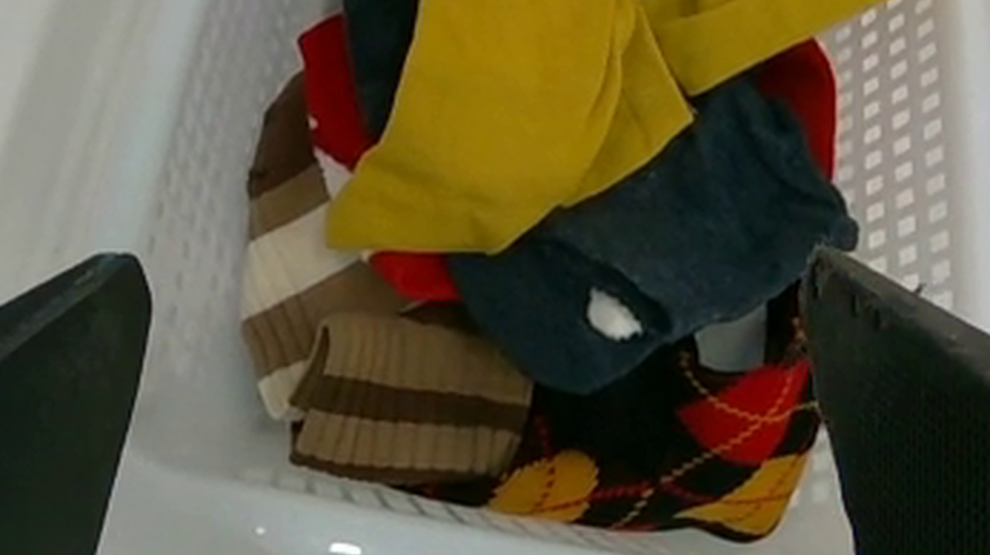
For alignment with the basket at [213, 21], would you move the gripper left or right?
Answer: Left.
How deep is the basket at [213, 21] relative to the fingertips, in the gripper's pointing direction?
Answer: 166 mm.
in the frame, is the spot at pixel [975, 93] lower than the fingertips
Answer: No.
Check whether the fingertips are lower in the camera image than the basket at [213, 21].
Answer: Yes.
